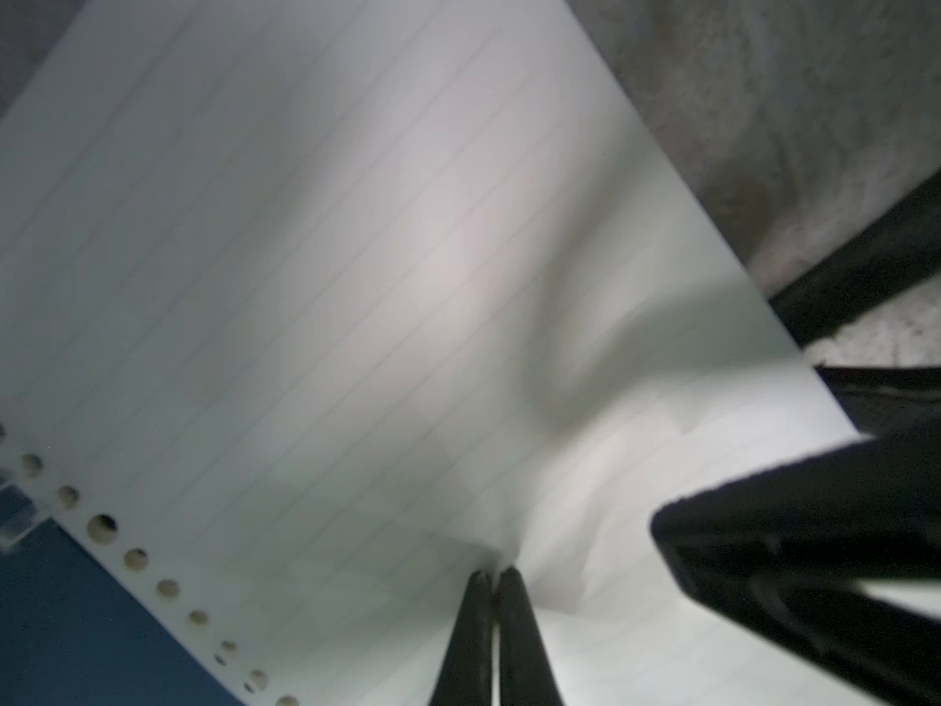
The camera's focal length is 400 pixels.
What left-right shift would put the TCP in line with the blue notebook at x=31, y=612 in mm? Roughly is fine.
102 mm left or so.
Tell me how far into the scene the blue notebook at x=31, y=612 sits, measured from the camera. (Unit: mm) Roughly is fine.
That's 86 mm.
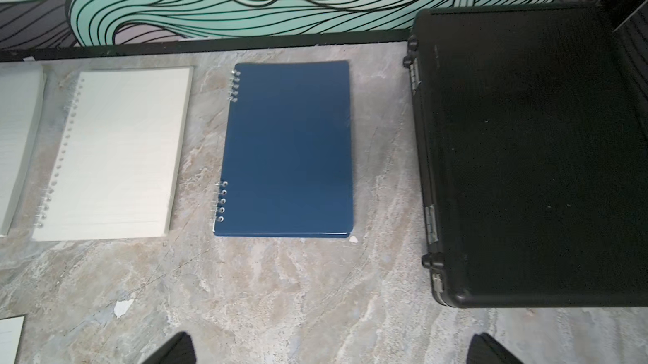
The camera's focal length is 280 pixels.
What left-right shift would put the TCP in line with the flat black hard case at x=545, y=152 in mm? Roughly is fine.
204 mm right or so.
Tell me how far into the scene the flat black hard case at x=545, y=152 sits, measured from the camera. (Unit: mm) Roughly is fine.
That's 261 mm.
